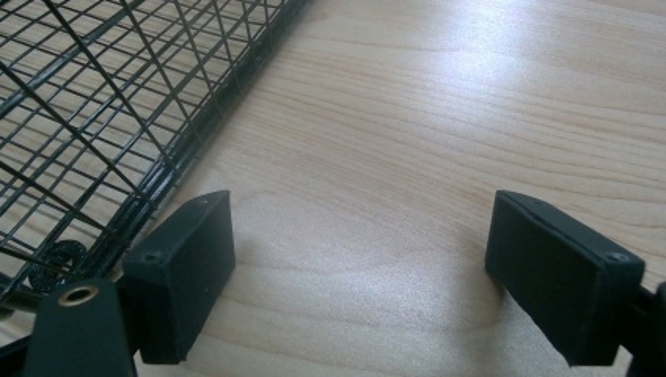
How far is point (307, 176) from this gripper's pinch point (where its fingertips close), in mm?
21

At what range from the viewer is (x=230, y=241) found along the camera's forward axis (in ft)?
0.30

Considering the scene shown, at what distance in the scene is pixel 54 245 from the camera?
0.325 feet

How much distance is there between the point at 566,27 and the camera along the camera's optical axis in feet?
0.51

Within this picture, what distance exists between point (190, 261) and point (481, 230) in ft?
0.28

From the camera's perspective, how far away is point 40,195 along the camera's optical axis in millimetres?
114

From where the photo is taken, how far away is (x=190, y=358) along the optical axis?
0.09m

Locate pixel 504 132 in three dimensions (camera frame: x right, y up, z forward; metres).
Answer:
(0.064, 0.021, 0.126)

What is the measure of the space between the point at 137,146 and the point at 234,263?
6.0cm

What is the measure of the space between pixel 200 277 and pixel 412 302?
0.190 feet

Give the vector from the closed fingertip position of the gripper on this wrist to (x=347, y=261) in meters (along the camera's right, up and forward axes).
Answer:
(-0.004, -0.015, -0.010)

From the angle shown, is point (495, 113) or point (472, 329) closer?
point (472, 329)

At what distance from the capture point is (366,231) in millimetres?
107

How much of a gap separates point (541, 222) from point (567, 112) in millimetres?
86

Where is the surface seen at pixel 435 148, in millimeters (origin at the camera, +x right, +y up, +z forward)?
(37, 14, 123)

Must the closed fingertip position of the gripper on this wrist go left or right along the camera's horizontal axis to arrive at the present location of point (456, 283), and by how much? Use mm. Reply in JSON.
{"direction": "right", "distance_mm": 27}

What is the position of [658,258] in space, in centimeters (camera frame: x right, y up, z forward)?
(9.8, -2.1, 10.2)

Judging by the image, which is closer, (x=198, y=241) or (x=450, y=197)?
(x=198, y=241)

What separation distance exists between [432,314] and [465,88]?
0.296ft

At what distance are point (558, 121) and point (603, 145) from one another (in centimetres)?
1.7

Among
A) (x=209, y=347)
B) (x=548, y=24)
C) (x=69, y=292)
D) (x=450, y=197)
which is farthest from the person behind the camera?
(x=548, y=24)

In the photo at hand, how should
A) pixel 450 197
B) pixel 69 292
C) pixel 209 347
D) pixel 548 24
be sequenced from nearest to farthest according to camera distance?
pixel 69 292 → pixel 209 347 → pixel 450 197 → pixel 548 24

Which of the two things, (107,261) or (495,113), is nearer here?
(107,261)

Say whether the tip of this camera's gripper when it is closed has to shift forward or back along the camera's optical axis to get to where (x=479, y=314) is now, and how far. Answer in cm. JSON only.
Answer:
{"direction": "back", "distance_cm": 1.8}

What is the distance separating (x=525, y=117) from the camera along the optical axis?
130 millimetres

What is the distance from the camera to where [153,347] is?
0.06 m

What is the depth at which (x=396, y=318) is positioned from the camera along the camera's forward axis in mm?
95
